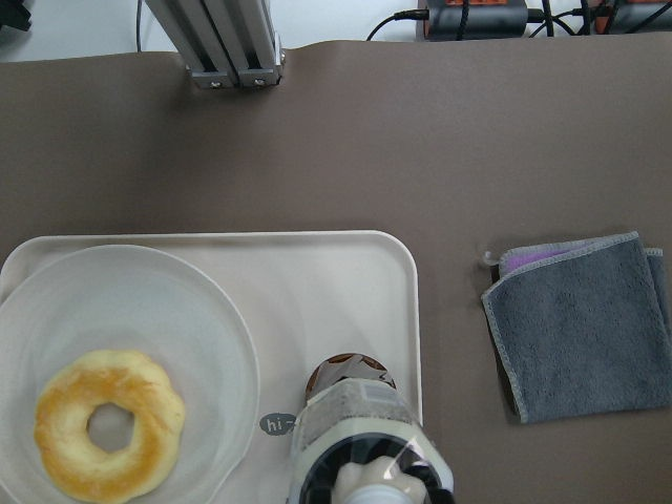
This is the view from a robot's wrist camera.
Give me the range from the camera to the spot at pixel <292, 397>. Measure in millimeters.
360 mm
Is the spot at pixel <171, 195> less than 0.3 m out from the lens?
no
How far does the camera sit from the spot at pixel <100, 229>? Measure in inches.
14.6 in
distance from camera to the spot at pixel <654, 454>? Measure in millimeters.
356 mm
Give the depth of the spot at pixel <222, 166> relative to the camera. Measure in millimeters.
376 mm
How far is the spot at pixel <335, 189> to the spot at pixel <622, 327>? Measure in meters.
0.235 m
